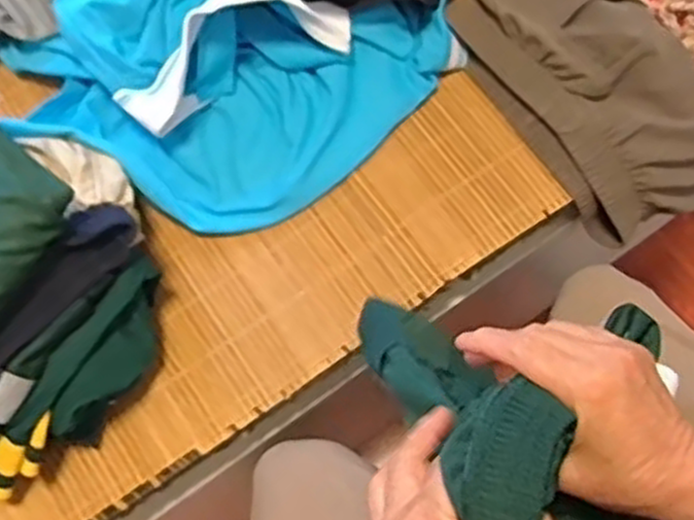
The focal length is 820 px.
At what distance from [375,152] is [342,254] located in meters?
0.105

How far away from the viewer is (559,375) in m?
0.408

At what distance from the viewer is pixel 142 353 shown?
693mm

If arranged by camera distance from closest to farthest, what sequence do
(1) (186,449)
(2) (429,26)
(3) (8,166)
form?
(3) (8,166) → (1) (186,449) → (2) (429,26)

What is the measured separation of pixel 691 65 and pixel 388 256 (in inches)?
12.98

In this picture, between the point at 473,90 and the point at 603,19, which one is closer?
the point at 603,19

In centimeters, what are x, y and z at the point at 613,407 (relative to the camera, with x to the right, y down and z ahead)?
(13.4, 7.4, 40.4)

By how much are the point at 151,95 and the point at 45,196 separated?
16.3 centimetres

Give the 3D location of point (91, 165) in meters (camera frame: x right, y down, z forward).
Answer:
(-0.217, -0.081, 0.712)

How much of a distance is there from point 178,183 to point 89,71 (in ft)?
0.424

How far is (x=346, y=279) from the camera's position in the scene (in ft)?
2.418

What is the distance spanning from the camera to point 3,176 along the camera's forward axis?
61.9cm

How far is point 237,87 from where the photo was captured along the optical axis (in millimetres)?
795

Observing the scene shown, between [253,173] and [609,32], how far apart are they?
0.346 meters

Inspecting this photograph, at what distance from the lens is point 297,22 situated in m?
0.768

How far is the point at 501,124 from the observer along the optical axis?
30.42 inches

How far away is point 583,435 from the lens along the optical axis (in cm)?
40.3

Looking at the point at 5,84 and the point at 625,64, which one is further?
the point at 5,84

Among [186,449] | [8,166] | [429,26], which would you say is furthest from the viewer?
[429,26]

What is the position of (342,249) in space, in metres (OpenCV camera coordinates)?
(-0.004, -0.009, 0.744)

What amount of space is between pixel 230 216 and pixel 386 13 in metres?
0.245

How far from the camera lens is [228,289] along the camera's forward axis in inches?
29.13

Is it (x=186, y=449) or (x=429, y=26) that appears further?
(x=429, y=26)
